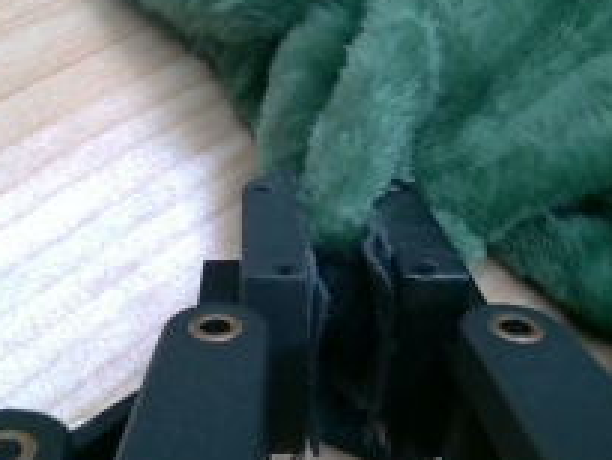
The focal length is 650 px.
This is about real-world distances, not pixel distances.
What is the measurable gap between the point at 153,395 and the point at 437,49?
0.251 ft

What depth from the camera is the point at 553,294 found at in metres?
0.149

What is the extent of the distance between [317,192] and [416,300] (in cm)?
2.6

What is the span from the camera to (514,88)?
5.08 inches

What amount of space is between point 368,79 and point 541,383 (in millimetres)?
54

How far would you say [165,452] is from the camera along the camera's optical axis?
2.14 inches

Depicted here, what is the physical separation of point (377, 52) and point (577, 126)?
0.052m

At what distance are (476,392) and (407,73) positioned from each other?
0.054 m

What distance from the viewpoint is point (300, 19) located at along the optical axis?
0.119 meters

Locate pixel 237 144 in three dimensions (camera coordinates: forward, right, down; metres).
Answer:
(0.134, -0.015, -0.018)

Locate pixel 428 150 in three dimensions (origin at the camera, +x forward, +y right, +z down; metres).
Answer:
(0.122, 0.022, -0.015)

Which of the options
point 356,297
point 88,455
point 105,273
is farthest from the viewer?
point 105,273

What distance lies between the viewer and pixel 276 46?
0.123 meters

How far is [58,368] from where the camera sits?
103 mm

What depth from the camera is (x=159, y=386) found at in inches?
2.44

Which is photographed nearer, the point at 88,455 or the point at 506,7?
the point at 88,455

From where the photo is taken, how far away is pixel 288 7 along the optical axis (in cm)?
11.8

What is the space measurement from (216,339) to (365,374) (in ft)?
0.096

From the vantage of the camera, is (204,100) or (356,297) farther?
(204,100)

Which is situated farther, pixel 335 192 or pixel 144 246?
pixel 144 246

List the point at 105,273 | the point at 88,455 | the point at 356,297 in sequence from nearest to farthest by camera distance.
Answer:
the point at 88,455, the point at 356,297, the point at 105,273

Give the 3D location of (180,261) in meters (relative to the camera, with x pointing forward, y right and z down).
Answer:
(0.121, -0.024, 0.006)

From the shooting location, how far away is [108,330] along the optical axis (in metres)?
0.110
